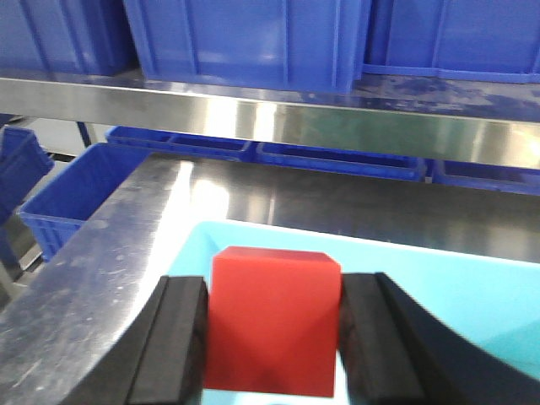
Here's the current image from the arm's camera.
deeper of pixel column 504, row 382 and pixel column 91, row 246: Pixel column 91, row 246
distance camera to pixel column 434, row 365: 7.0 centimetres
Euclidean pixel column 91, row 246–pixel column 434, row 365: 45.3 centimetres
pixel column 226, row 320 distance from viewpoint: 10.6 centimetres
